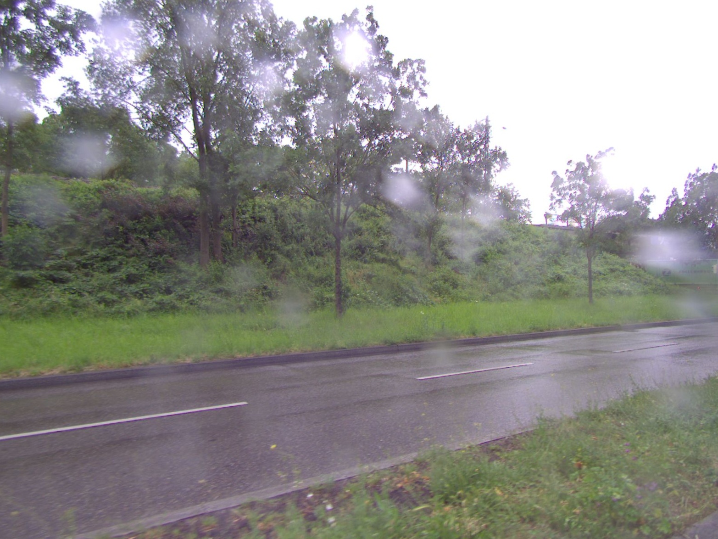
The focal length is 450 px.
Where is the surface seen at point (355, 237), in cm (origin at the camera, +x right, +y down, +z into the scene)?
(-20, -164, 2398)

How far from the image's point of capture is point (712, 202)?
3027cm

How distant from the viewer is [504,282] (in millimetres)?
25002

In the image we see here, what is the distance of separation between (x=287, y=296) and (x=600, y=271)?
25.6 meters

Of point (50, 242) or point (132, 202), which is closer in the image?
point (50, 242)

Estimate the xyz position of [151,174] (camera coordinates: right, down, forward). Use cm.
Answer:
(-2135, -936, 4588)

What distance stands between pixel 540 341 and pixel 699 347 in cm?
476

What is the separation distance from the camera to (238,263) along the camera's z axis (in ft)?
63.1

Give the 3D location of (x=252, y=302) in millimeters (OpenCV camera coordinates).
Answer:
(-3835, 1150, 16156)

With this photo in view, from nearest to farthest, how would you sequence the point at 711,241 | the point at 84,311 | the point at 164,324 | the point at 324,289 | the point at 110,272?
the point at 164,324
the point at 84,311
the point at 110,272
the point at 324,289
the point at 711,241

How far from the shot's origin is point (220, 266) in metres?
18.3

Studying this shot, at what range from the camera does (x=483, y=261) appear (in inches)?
1013

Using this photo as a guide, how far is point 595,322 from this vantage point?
1609 centimetres

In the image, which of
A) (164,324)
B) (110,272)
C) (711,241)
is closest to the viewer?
(164,324)

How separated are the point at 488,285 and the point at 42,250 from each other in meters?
20.0

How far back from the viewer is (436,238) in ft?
98.0

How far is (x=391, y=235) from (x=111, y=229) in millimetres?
14192

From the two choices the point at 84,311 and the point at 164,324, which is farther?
the point at 84,311

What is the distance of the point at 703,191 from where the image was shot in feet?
98.8

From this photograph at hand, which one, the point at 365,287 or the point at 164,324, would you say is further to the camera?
the point at 365,287

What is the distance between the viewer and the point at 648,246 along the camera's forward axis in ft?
201

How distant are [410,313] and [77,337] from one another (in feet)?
34.1

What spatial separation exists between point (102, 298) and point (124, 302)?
3.22 feet
